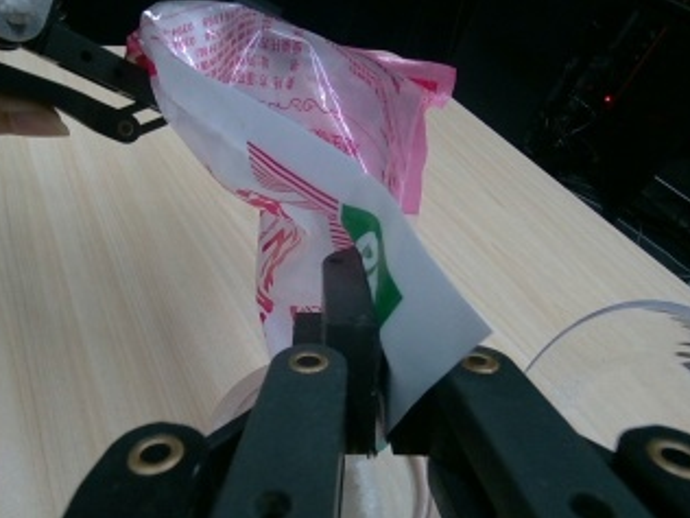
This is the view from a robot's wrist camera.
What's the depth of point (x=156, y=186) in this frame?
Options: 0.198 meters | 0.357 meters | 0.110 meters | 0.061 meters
0.357 meters
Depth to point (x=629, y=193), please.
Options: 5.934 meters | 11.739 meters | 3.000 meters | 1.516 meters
1.516 meters
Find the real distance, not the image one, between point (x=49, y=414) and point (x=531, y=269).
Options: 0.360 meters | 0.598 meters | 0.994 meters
0.360 meters
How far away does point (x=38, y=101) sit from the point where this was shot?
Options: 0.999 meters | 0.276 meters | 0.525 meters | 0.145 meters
0.145 meters
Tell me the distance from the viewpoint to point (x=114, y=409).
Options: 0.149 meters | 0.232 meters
0.232 meters
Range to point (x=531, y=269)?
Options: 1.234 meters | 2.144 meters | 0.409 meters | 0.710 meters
0.409 meters
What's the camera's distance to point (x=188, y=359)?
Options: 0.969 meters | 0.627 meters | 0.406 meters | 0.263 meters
0.263 meters
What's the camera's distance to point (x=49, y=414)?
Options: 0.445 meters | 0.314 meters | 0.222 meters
0.222 meters
